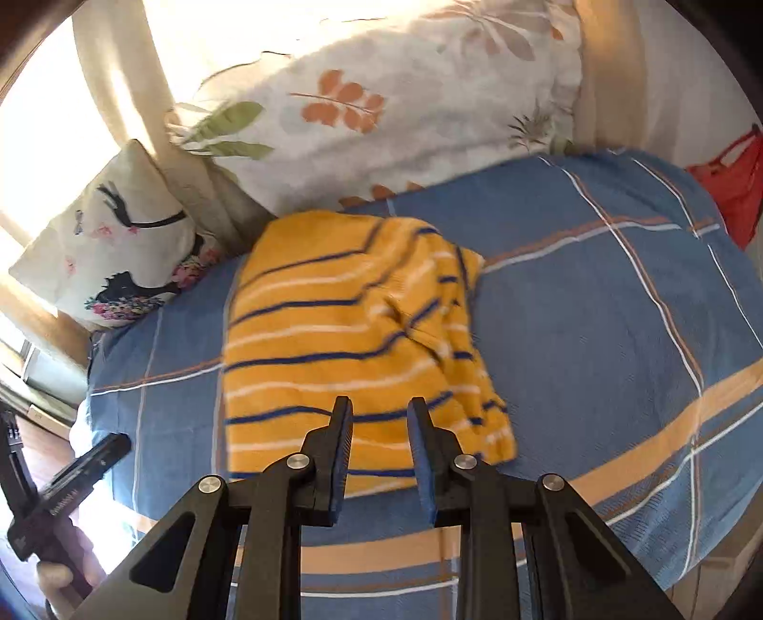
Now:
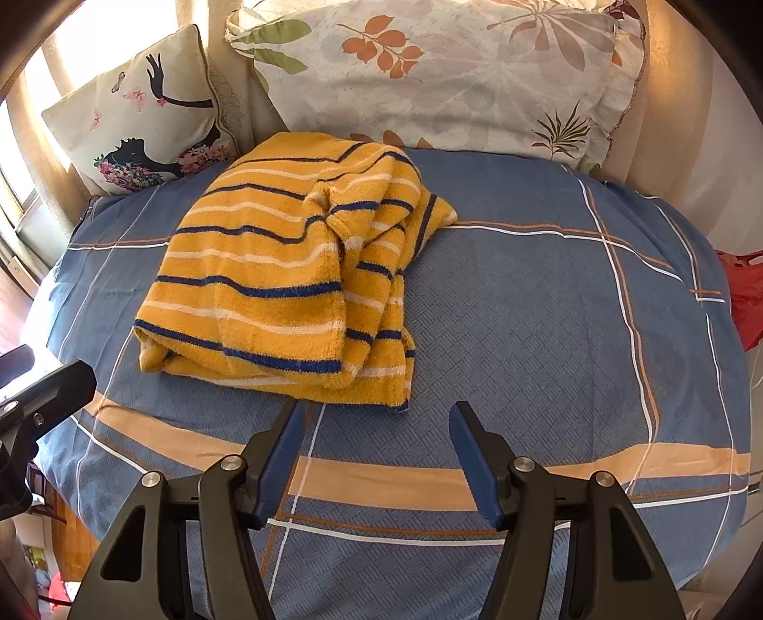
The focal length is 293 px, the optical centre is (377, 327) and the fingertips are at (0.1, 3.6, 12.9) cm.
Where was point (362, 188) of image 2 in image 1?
[421, 287]
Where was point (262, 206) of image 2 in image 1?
[318, 325]
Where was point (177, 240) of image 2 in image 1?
[234, 377]
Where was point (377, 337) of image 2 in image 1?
[483, 415]
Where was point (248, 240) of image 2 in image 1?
[326, 369]
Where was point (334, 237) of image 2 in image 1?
[426, 350]
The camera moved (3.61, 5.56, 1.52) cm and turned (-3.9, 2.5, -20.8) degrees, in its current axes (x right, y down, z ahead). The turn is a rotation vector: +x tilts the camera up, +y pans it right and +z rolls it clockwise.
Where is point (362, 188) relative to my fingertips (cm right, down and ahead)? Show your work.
Match in image 1: (421, 287)
Lens distortion: too large to triangulate
Depth by eye ≈ 16.0 cm
Right of the camera ≈ -0.9 cm
Down from the camera ≈ -8.2 cm
Offset = (right, down, depth) − fingertips = (-0.9, -8.2, 16.0) − (0.1, 3.6, 12.9) = (-1.0, -11.8, 3.1) cm
If I closed now, would that point be between the fingertips? no
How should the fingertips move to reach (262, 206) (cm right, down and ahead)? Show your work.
Match in image 1: (318, 325)
Lens distortion: too large to triangulate
Depth by eye ≈ 18.5 cm
Right of the camera ≈ -8.1 cm
Down from the camera ≈ -8.6 cm
Offset = (right, down, depth) − fingertips = (-8.1, -8.6, 18.5) − (0.1, 3.6, 12.9) = (-8.2, -12.2, 5.6) cm
If I closed now, would that point be between the fingertips? no
